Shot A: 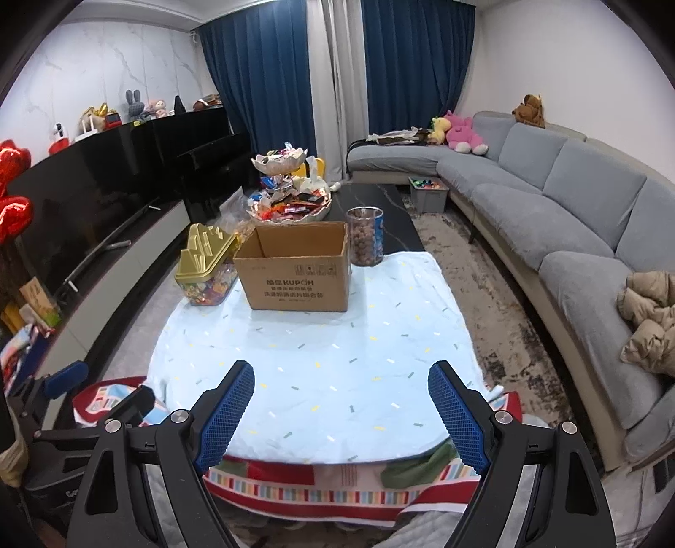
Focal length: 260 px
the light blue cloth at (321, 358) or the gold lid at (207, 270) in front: light blue cloth
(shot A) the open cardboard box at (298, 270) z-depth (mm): 513
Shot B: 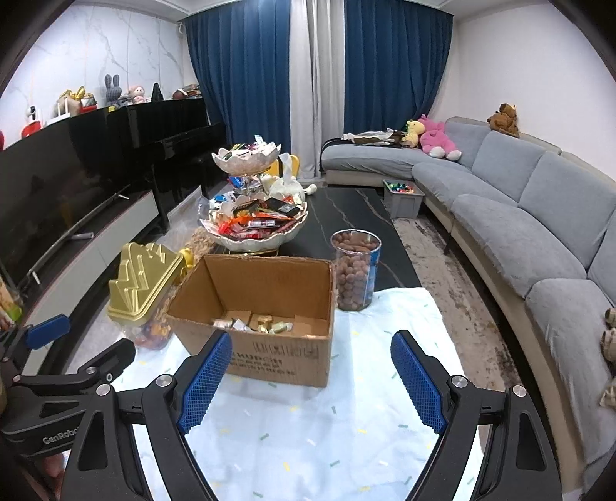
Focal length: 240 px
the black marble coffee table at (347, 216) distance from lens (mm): 845
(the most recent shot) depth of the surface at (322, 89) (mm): 2041
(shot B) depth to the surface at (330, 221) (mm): 816
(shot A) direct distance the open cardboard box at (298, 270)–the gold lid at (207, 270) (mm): 254
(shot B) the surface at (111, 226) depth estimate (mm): 1039
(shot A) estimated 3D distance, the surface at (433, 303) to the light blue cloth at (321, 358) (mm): 285
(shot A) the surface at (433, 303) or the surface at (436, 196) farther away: surface at (436, 196)
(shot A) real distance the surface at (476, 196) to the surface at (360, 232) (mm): 996
